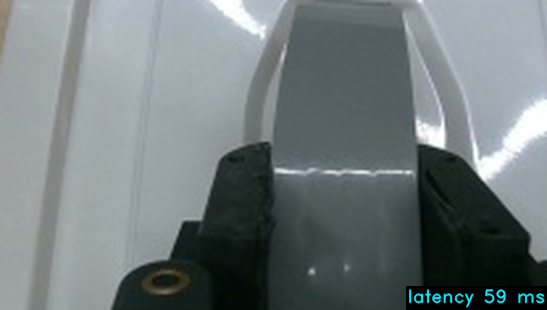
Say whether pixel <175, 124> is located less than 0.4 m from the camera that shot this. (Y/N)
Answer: Y.
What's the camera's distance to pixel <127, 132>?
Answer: Around 0.185 m.
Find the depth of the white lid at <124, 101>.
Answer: Around 0.187 m.
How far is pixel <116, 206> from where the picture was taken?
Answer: Around 0.178 m.
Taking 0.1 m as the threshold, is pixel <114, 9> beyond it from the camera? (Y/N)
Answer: Y.
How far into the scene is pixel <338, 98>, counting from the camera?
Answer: Around 0.110 m.
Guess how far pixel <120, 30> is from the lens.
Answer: Around 0.194 m.
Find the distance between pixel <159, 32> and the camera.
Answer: Around 0.194 m.
